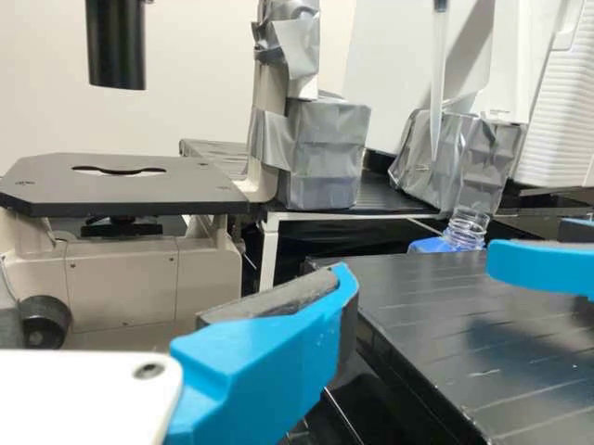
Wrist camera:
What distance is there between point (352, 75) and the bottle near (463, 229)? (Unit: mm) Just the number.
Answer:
440
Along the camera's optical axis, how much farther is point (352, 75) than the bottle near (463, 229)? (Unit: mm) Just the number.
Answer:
338
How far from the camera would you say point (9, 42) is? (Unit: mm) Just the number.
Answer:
1010
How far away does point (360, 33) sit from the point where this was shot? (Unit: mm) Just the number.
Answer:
718
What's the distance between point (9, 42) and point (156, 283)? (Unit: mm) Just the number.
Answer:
1002
